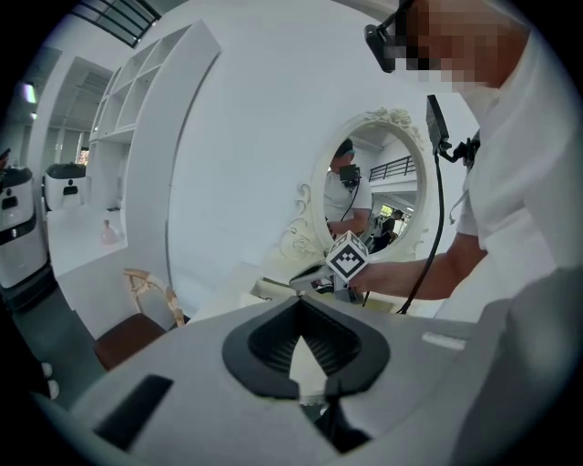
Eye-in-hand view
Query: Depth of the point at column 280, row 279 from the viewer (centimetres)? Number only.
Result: 50.1
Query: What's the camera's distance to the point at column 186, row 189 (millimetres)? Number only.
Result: 596
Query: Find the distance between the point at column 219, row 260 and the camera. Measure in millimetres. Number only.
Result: 680
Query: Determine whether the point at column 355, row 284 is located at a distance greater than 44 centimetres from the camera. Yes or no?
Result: No.
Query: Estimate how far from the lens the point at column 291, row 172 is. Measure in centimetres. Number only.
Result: 54.3
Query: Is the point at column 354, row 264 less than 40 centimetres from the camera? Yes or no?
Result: Yes.
